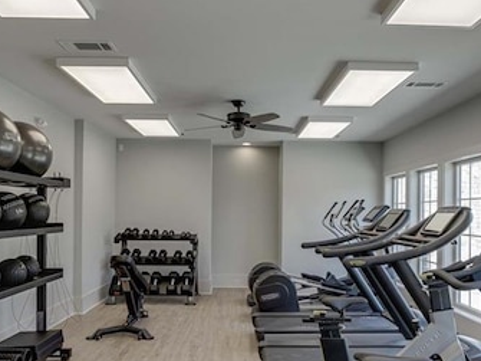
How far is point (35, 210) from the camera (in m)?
3.965
